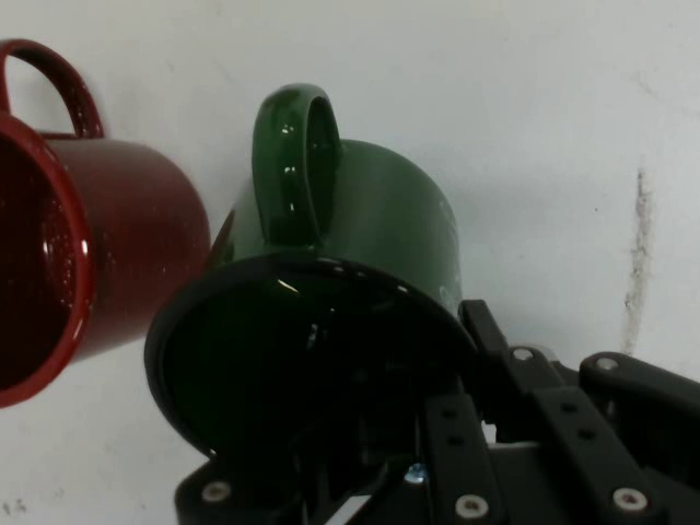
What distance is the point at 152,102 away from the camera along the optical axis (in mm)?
293

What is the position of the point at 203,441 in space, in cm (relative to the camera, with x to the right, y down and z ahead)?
(-4.0, 4.9, 18.2)

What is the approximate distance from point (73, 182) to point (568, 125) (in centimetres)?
17.1

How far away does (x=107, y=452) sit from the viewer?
1.047 ft

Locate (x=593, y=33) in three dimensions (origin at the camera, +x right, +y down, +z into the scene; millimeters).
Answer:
(86, -81, 236)

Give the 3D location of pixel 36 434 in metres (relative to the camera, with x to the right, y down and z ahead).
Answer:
(-0.155, 0.086, 0.331)

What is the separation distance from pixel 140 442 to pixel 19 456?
7.2 centimetres

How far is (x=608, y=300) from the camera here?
24.5 centimetres

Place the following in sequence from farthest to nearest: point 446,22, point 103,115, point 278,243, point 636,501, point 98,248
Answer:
point 103,115, point 446,22, point 98,248, point 278,243, point 636,501

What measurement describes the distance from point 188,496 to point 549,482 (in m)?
0.059

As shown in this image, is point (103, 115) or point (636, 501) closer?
point (636, 501)

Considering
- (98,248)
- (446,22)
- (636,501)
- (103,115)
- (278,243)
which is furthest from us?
(103,115)

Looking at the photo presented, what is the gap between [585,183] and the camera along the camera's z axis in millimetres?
243

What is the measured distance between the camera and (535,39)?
24.2cm

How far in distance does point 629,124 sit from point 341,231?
0.137 metres

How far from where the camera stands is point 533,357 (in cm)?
15.0

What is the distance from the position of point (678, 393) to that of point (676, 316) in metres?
0.116

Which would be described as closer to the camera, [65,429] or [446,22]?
[446,22]

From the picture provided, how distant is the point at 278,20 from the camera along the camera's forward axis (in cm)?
26.8

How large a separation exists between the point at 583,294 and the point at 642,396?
4.52 inches

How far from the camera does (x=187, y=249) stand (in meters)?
0.266

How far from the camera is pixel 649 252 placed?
240mm

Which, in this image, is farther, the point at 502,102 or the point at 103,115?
the point at 103,115
